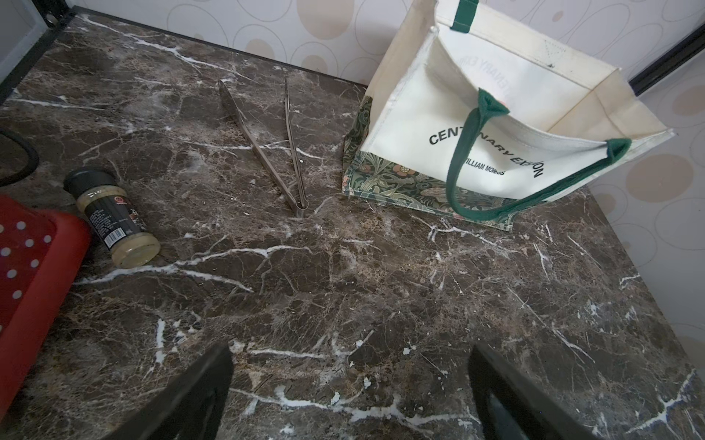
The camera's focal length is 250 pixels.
Quick question, how long is the spice jar, in centimeters?
11.3 cm.

If you stretched a string from the cream canvas bag at [427, 114] straight to the spice jar at [110, 217], how long would it be, in centimeters?
34.8 cm.

The cream canvas bag is how far from the camera, in centimeters?
28.4 cm.

